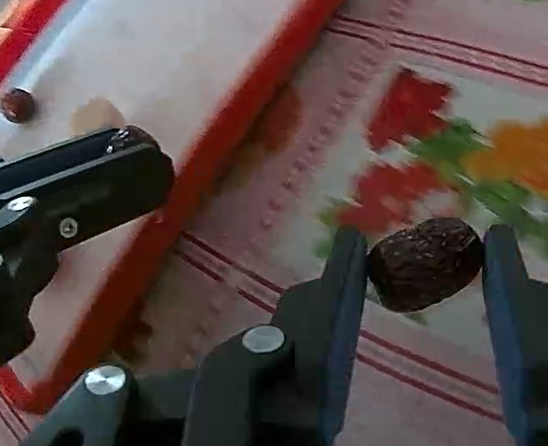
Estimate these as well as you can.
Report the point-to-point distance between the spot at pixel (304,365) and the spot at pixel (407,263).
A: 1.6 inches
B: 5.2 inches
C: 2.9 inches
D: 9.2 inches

A

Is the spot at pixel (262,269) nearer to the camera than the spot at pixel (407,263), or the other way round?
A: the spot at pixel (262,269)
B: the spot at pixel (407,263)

B

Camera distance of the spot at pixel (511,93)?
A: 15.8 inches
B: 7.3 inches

B

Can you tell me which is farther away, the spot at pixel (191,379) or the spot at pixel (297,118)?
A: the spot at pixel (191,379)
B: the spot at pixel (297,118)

B

